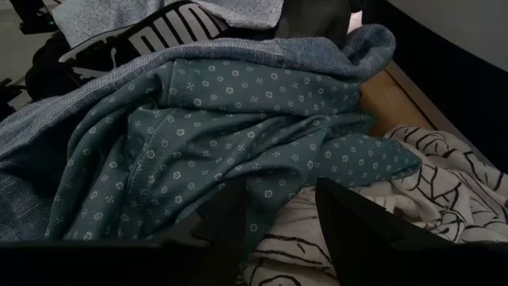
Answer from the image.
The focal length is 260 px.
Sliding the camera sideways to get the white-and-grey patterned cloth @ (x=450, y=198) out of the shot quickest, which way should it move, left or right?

left

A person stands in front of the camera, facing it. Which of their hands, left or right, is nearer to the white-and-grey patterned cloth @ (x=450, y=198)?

left

